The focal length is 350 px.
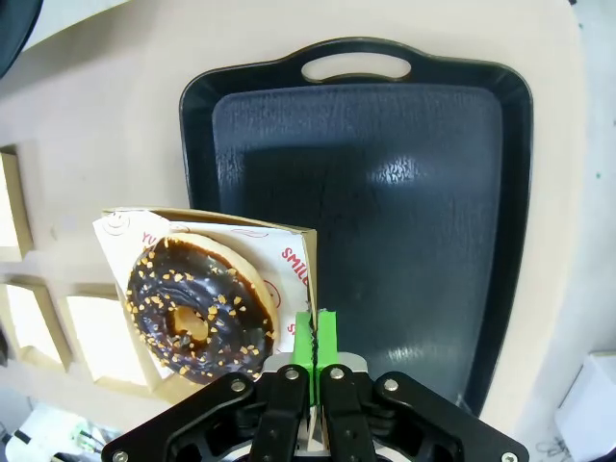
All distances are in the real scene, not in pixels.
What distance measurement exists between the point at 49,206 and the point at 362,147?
1.176 ft

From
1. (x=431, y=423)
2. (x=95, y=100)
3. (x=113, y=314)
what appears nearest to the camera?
(x=431, y=423)

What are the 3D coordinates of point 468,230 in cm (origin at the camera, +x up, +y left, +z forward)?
(0.7, -13.7, 28.7)

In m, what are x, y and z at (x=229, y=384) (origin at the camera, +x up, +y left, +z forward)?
(-0.043, 0.024, 0.095)

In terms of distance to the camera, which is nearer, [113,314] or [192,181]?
[192,181]

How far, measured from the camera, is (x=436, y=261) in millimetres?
300

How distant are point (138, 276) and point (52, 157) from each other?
11.62 inches

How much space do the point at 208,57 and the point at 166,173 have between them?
114 mm

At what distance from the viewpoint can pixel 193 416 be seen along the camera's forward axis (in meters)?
0.08

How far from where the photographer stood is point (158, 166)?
0.993 ft

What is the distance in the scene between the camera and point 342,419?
80mm

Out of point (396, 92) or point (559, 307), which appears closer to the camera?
point (396, 92)

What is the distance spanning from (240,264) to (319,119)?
0.18m

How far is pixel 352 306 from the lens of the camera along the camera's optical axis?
0.32 m

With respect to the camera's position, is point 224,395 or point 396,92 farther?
point 396,92

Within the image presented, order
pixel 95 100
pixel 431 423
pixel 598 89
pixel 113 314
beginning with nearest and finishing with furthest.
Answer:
pixel 431 423
pixel 598 89
pixel 95 100
pixel 113 314

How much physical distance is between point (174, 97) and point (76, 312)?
0.28 m

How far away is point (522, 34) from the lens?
8.90 inches

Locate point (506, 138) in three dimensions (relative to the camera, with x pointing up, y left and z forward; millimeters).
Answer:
(85, -164, 255)

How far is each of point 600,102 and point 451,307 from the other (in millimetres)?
255

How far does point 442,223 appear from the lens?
0.29 meters

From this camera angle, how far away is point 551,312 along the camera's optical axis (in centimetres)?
31.0

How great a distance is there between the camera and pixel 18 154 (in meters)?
0.31
